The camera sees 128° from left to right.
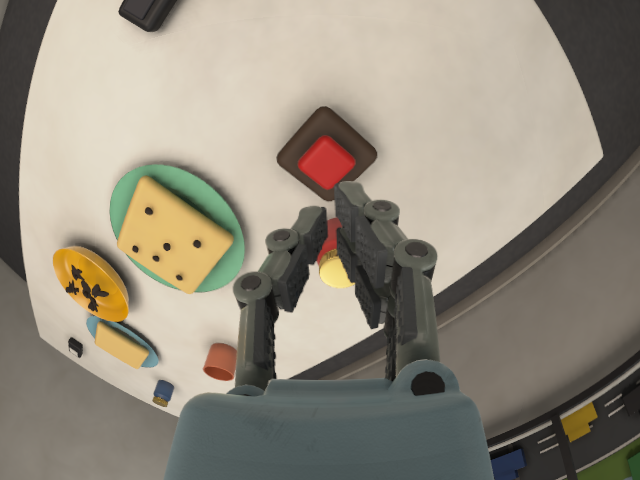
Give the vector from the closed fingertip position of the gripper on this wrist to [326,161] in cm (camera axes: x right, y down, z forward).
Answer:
(0.2, -9.4, 21.2)

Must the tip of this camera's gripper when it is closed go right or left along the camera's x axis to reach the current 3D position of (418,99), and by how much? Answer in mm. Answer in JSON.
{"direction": "right", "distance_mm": 135}

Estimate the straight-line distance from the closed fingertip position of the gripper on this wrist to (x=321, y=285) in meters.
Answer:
0.448

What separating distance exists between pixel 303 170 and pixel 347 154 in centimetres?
6.1

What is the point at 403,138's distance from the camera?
397 millimetres

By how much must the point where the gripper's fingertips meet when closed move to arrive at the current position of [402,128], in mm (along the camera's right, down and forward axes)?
(115, -158, 242)

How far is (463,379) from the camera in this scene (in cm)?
140.8

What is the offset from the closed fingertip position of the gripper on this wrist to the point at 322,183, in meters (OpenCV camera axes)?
(-0.003, -0.069, 0.231)

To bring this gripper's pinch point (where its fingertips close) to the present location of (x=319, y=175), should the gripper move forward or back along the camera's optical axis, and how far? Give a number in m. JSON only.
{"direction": "forward", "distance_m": 0.224}

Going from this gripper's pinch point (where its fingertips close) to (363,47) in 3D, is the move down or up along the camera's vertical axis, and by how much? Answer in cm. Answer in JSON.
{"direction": "up", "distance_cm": 25.2}

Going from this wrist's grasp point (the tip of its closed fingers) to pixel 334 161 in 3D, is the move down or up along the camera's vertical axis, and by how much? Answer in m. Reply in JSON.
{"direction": "up", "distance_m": 0.094}

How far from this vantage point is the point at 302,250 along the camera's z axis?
118mm

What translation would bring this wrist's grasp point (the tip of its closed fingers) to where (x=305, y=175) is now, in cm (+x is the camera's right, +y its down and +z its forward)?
(-2.6, -8.4, 25.0)

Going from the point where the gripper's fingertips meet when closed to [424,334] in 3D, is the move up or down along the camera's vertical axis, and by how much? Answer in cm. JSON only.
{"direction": "down", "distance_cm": 3.0}

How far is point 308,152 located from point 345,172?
0.055m

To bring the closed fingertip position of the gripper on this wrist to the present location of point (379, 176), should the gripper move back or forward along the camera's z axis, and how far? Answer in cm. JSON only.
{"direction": "forward", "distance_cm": 29.1}

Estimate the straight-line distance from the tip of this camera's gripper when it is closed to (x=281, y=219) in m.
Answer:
0.353

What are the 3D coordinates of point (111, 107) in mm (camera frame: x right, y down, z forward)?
(-355, -226, 361)

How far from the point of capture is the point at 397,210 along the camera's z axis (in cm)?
11.2

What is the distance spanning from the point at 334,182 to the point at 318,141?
0.060m
